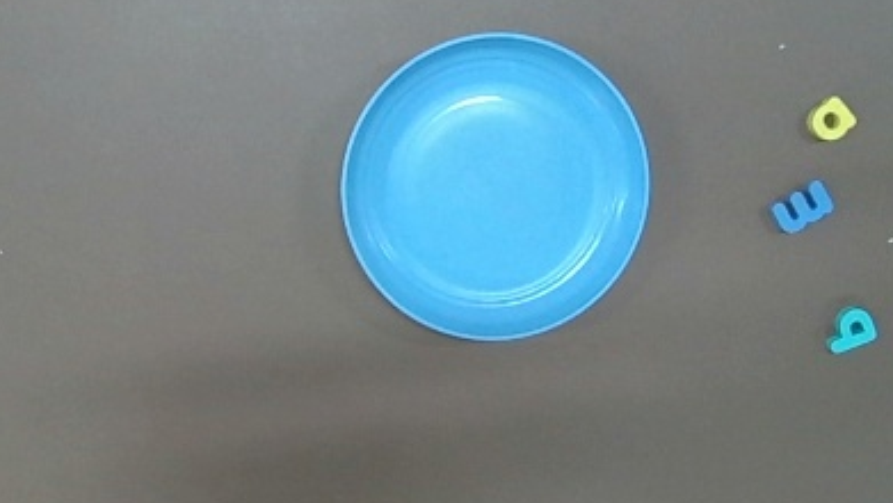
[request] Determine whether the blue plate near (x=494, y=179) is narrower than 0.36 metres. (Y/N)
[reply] Y
